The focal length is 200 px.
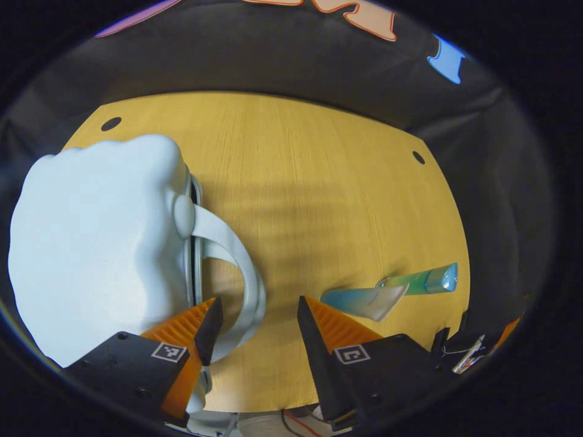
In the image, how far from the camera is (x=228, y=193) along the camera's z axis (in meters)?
0.285

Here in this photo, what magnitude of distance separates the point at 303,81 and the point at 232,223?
418mm

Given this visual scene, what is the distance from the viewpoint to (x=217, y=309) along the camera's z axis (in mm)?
120

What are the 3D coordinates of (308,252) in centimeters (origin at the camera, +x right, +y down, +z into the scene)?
(2.6, 5.7, 28.6)

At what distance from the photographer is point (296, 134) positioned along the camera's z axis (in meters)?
0.378

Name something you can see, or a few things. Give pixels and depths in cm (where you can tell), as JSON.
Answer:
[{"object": "teal tube", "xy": [361, 300], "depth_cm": 16.4}, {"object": "pale blue suitcase", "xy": [100, 243]}, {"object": "small green-blue bottle", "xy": [419, 281], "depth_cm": 20.2}]

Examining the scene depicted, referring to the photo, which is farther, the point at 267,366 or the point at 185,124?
the point at 185,124

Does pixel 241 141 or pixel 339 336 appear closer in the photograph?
pixel 339 336

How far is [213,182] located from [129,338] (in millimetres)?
273

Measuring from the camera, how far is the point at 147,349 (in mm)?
47

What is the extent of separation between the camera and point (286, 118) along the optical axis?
15.42 inches

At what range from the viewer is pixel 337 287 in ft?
0.904

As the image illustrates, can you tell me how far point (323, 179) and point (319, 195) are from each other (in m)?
0.041

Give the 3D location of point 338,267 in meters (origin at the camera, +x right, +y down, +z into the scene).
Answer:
(0.075, 0.085, 0.290)

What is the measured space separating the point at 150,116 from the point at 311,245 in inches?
18.24

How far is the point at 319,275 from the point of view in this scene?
0.906 ft

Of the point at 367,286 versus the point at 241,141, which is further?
the point at 241,141

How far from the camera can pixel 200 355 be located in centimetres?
6.8
